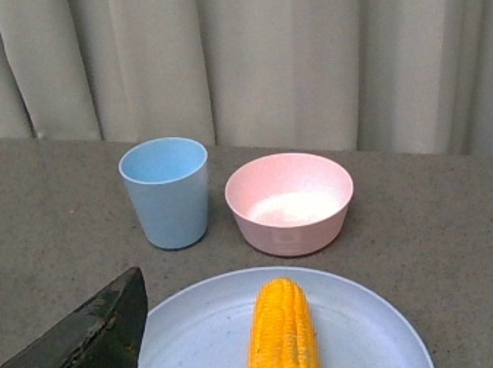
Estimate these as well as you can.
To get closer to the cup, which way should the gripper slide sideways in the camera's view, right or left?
left
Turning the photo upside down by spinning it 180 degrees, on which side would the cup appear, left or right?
right
